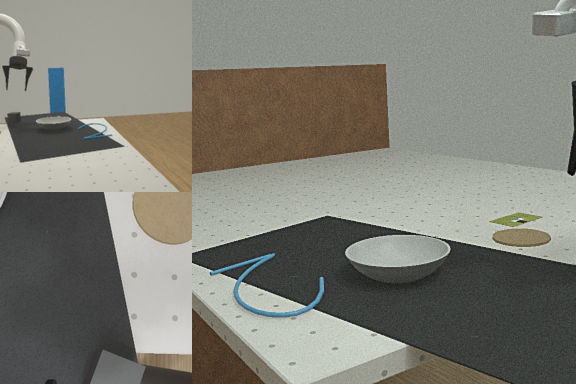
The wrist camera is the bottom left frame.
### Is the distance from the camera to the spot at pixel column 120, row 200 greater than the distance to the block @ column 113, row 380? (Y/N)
Y

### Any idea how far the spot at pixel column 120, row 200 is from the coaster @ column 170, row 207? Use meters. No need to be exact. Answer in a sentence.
A string stretched from the spot at pixel column 120, row 200 to the coaster @ column 170, row 207 would measure 0.06 meters.

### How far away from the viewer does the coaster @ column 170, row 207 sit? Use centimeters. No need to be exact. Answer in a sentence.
The z-distance from the camera to the coaster @ column 170, row 207 is 33 centimeters.

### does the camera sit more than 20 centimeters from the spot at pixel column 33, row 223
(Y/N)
Y

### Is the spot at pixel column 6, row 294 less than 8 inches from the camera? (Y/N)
N

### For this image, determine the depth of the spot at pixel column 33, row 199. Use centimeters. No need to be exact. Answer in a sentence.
In this image, the depth of the spot at pixel column 33, row 199 is roughly 31 centimeters.

